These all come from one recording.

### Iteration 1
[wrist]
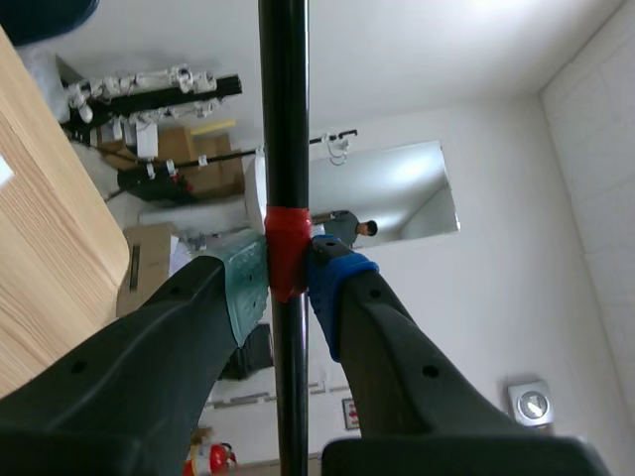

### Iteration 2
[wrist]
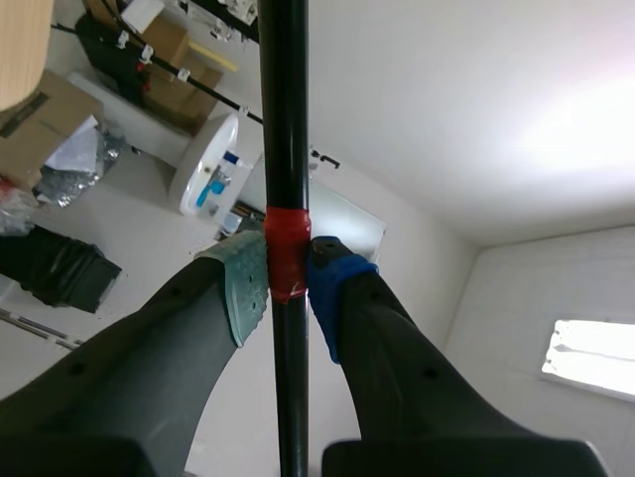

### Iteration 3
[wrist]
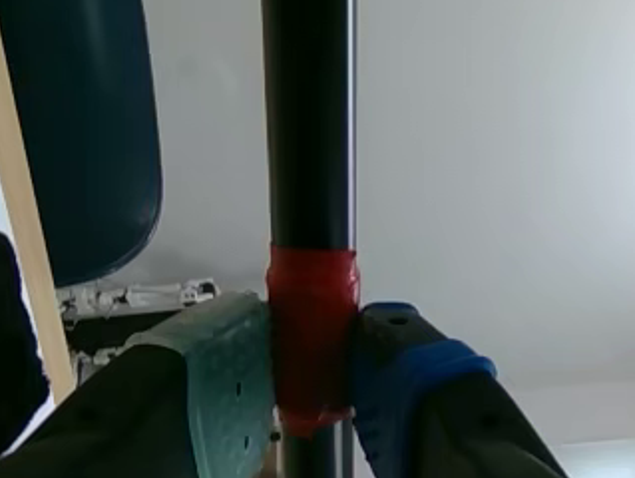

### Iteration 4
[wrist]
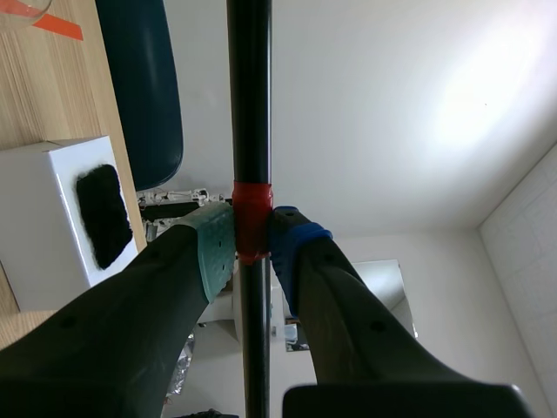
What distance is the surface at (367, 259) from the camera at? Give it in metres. Roughly 2.64 meters.
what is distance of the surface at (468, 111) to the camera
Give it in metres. Maybe 1.63 meters.
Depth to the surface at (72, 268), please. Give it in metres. Somewhere near 0.32 meters.
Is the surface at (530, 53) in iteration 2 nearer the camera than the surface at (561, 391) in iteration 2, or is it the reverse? Should be the surface at (530, 53) in iteration 2.
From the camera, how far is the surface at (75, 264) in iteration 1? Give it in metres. Around 0.46 meters.
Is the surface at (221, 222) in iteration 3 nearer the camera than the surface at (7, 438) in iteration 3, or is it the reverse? It looks like the surface at (7, 438) in iteration 3 is nearer.
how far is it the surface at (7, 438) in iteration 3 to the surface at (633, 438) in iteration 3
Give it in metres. roughly 2.50 meters
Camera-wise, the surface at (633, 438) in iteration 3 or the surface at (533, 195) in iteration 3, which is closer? Should be the surface at (533, 195) in iteration 3.
